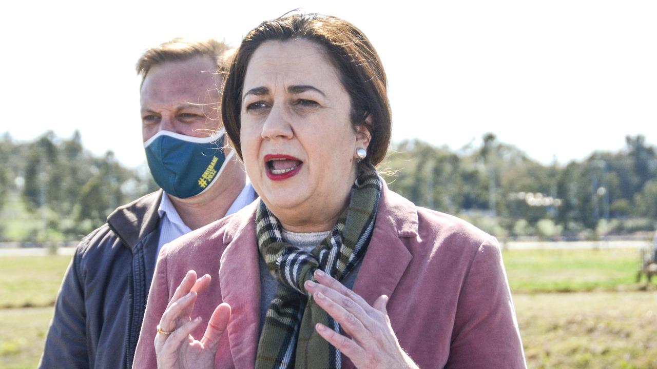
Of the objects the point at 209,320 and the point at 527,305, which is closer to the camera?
the point at 209,320

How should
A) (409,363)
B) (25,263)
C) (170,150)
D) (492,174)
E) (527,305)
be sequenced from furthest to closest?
(492,174) > (25,263) > (527,305) > (170,150) > (409,363)

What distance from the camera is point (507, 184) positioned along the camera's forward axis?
55.2 metres

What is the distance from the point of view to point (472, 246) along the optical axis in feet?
8.06

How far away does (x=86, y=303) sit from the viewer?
10.9 feet

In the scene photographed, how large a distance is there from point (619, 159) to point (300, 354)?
73.0 m

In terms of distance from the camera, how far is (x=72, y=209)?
132ft

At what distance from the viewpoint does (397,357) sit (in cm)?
209

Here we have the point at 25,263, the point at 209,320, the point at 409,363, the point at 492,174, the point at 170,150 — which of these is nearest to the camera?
the point at 409,363

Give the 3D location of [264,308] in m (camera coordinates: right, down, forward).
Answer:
(-0.23, 0.43, 2.59)

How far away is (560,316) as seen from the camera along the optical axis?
437 inches

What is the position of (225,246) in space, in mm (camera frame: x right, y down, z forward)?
(-389, 234, 2797)

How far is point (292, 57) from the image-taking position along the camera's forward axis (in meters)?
2.57

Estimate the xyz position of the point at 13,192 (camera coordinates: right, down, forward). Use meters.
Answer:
(-21.46, 0.54, 50.31)

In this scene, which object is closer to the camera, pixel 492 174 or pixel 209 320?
pixel 209 320

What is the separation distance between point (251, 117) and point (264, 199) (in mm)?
293

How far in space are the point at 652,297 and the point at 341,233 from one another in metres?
13.8

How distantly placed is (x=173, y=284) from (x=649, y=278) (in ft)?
60.5

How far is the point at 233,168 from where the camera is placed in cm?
366

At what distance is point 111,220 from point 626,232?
2219 inches

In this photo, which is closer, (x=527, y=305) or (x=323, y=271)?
(x=323, y=271)

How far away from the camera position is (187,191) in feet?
11.7

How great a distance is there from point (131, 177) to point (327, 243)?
34959 millimetres
